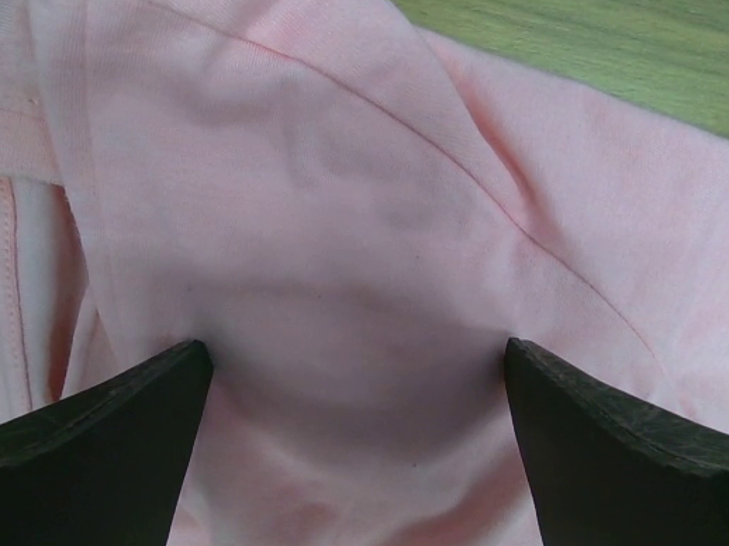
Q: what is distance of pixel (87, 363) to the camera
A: 145 millimeters
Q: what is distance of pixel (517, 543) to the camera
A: 169 millimeters
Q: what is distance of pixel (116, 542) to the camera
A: 100 millimeters
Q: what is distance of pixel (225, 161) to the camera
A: 136 millimeters
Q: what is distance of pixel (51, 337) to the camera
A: 143 millimeters
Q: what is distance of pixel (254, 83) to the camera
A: 133 millimeters
